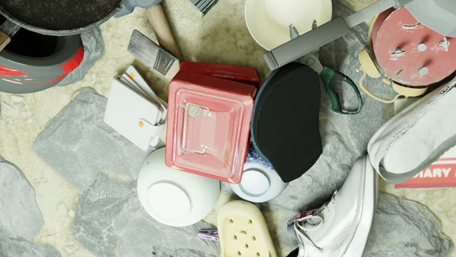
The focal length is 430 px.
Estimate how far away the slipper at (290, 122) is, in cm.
60.8
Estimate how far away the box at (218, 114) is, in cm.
64.3
